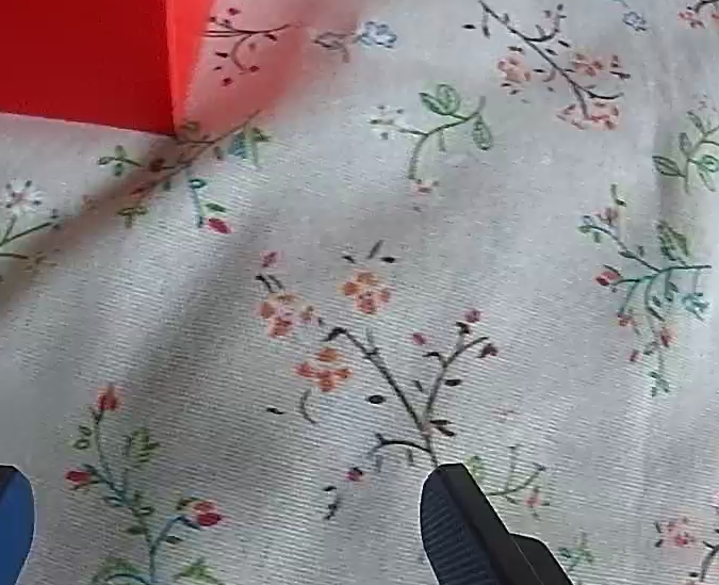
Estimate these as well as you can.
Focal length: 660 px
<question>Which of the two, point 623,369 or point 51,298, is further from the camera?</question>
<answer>point 623,369</answer>
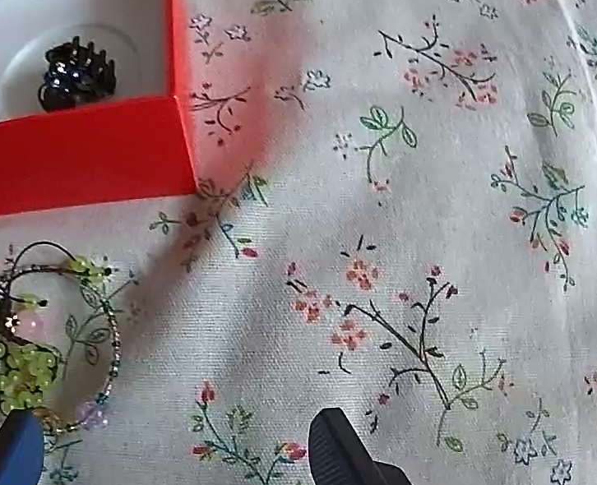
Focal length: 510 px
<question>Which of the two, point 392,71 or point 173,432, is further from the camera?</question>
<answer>point 392,71</answer>
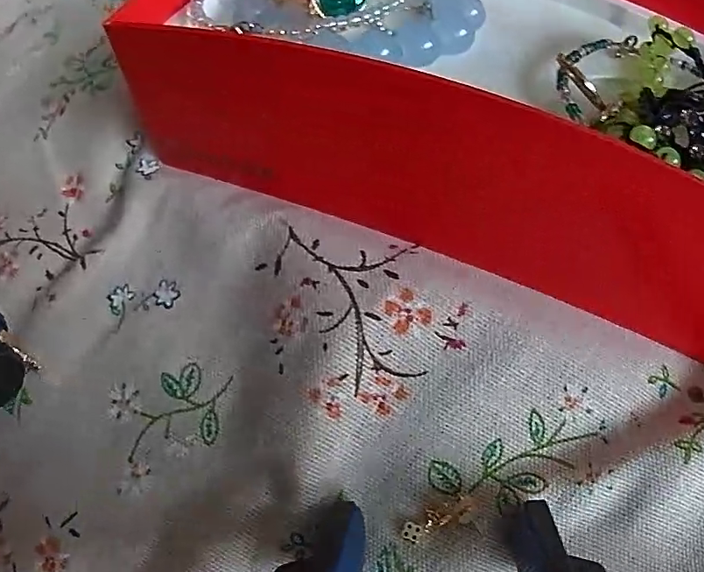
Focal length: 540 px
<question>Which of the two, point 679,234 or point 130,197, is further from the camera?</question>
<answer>point 130,197</answer>
